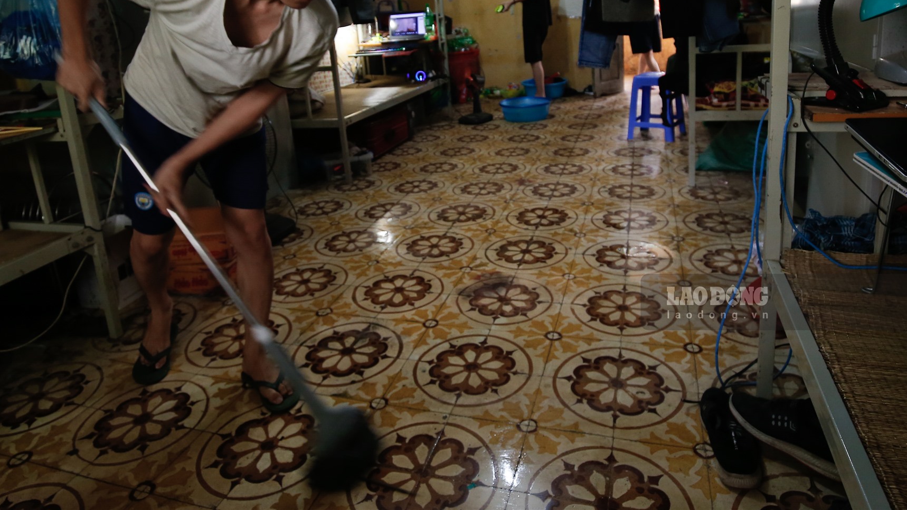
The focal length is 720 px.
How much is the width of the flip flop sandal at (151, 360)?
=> roughly 10 centimeters
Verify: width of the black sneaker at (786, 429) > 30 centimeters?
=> no
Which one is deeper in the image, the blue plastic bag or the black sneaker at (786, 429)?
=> the blue plastic bag
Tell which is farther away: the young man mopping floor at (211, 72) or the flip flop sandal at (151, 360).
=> the flip flop sandal
